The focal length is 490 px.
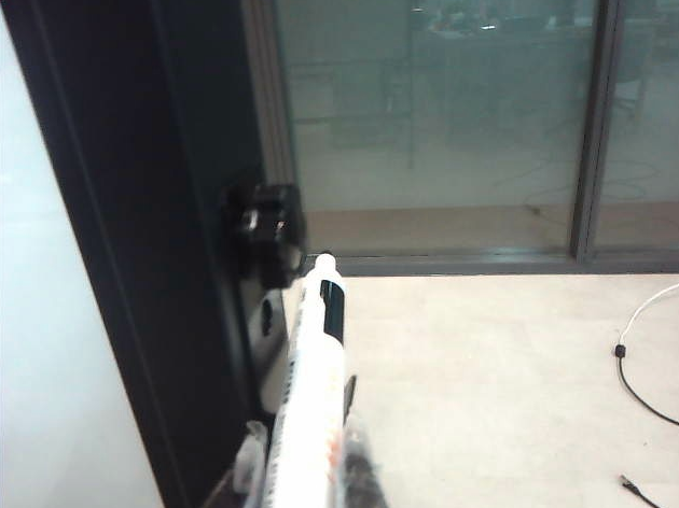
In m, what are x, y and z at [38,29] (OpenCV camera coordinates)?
(-0.046, -0.034, 0.075)

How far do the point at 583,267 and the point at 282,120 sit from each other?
3.978 ft

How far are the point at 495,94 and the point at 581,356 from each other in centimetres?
86.4

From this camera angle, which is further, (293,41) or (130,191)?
(293,41)

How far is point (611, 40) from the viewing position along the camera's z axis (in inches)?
57.90

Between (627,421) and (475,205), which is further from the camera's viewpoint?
(475,205)

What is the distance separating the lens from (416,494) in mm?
1053

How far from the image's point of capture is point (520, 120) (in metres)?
1.630

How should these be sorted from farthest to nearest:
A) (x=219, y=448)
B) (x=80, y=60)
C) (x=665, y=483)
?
(x=665, y=483) > (x=219, y=448) > (x=80, y=60)

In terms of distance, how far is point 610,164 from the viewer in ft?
5.424

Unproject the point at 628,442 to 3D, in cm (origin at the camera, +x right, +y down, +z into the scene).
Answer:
(66.6, 43.6, 112.2)

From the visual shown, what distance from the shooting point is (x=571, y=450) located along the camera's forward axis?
1.117 metres

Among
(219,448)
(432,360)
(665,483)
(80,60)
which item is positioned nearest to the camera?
(80,60)

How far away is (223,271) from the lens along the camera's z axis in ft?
0.304

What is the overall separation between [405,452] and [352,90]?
113.0 centimetres

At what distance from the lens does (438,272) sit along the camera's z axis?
1880mm

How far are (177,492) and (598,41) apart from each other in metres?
1.748

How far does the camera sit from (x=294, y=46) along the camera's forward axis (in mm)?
1600

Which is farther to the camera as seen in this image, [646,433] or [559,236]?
[559,236]

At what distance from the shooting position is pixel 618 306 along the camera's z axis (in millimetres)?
1626

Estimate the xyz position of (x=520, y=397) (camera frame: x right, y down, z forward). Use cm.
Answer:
(47.4, 37.8, 128.4)

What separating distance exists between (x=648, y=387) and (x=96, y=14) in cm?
152.2
